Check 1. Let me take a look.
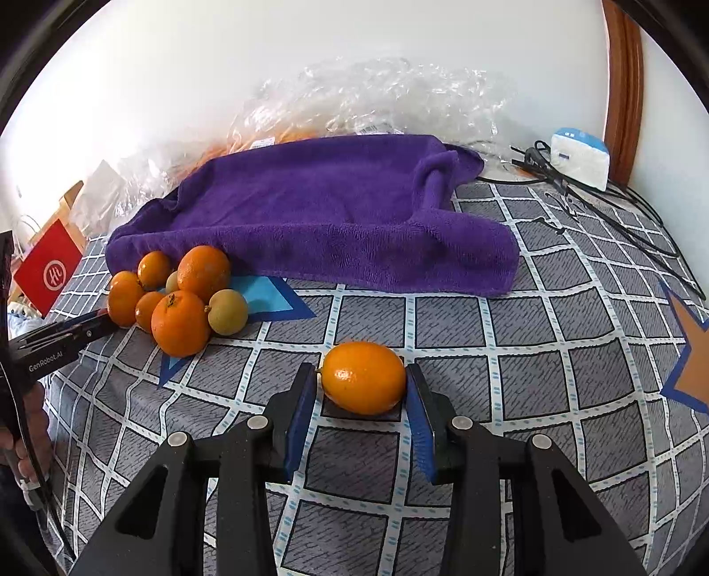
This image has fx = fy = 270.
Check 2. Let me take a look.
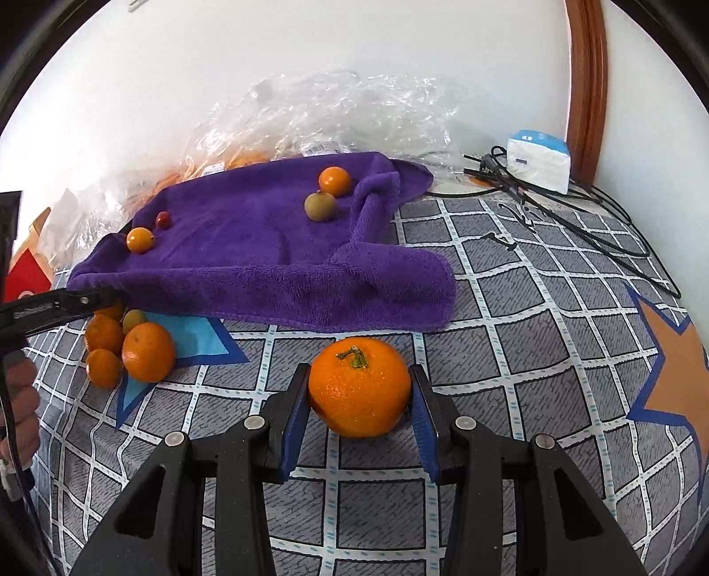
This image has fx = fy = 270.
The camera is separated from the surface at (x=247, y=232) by 234 millimetres.
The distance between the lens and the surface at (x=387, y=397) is 93 millimetres.
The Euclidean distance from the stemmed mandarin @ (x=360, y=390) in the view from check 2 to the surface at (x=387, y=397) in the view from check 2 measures 10 millimetres.
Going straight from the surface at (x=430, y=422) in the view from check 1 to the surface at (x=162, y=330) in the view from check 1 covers 149 millimetres.
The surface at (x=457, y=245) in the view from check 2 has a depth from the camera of 196 millimetres.
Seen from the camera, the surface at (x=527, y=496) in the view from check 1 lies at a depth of 46 millimetres.
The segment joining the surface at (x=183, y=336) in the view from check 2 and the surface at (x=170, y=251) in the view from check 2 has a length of 130 millimetres.
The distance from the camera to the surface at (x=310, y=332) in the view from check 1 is 150 millimetres.
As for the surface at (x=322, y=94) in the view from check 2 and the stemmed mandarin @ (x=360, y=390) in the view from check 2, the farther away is the surface at (x=322, y=94) in the view from check 2.
